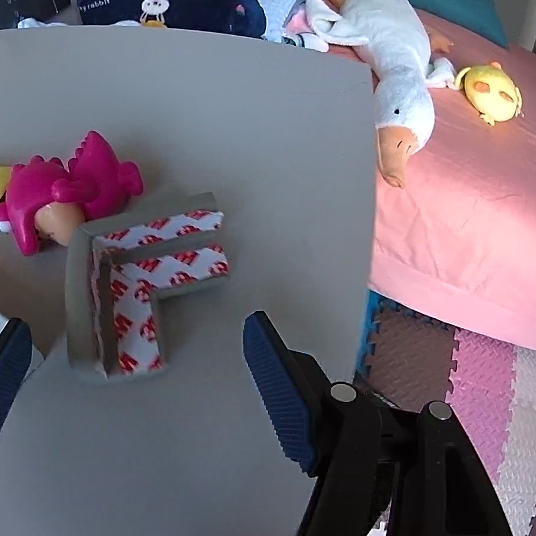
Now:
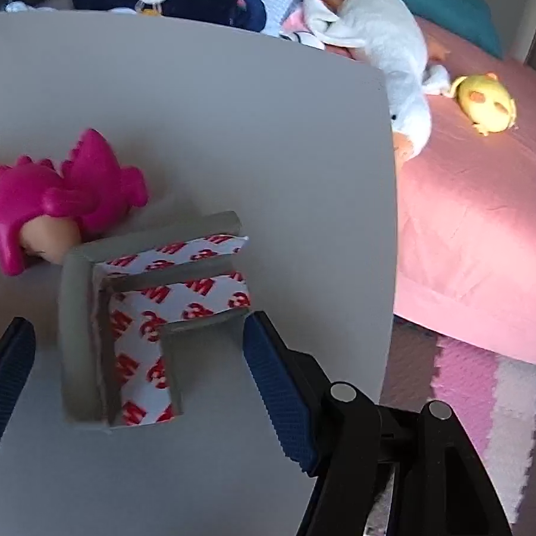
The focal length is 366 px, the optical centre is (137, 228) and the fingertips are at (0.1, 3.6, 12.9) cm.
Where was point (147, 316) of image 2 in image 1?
[140, 283]
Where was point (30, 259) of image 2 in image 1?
[43, 242]
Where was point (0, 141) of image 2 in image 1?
[15, 147]
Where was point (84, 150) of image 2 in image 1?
[87, 149]
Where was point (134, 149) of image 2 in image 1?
[132, 149]
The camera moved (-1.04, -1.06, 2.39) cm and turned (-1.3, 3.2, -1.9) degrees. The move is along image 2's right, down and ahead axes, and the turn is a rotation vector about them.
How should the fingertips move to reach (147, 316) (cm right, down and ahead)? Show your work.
Same point in image 1: (140, 283)
Lens distortion: small
Corrected for the turn = (140, 283) rotated by (1.3, -3.2, 1.9) degrees = (118, 274)
Parallax in y = 274 − 316 = -42 px
Pixels from centre = 274 − 228 = 46 px
Depth = (focal length × move down − pixels from centre × move ahead) ÷ parallax = (366 × (-1.06) − 46 × 2.39) ÷ (-42) = (-387.96 − 109.94) ÷ (-42) = -497.9 ÷ (-42) = 11.9 cm
Right of the camera = (x − centre x) × depth ÷ focal length = (147 − 137) × 11.9 ÷ 366 = 0.3 cm
Down from the camera = (y − centre y) × depth ÷ focal length = (316 − 228) × 11.9 ÷ 366 = 2.9 cm
From the fingertips = (right, down, depth) − fingertips = (0.3, 2.9, 11.9) − (0.1, 3.6, 12.9) = (0.2, -0.7, -1.0) cm
Between the fingers? yes
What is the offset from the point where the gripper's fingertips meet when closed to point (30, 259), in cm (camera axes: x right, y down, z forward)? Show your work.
Same point in image 1: (43, 242)
Lens distortion: small
Corrected for the turn = (43, 242) rotated by (1.3, -3.2, 1.9) degrees = (21, 230)
Parallax in y = 230 − 259 = -29 px
Pixels from centre = 230 − 228 = 2 px
Depth = (focal length × move down − pixels from centre × move ahead) ÷ parallax = (366 × (-1.06) − 2 × 2.39) ÷ (-29) = (-387.96 − 4.78) ÷ (-29) = -392.74 ÷ (-29) = 13.5 cm
Right of the camera = (x − centre x) × depth ÷ focal length = (30 − 137) × 13.5 ÷ 366 = -3.9 cm
Down from the camera = (y − centre y) × depth ÷ focal length = (259 − 228) × 13.5 ÷ 366 = 1.1 cm
From the fingertips = (right, down, depth) − fingertips = (-3.9, 1.1, 13.5) − (0.1, 3.6, 12.9) = (-4.0, -2.5, 0.6) cm
Between the fingers? no
